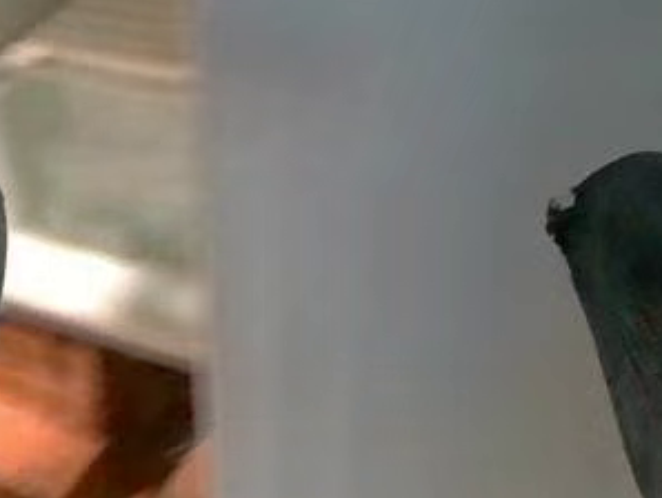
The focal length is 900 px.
Query: I'm wondering how far pixel (654,185) is from pixel (556,218). (in mm) A rough figure will do.
Result: 19mm or so.
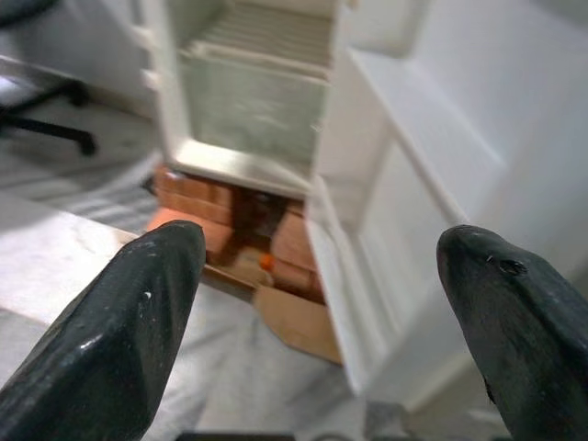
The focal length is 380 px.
Query: I'm wondering how far pixel (245,322) is from pixel (273,237). (in mm) A rough figure will do.
Result: 246mm or so.
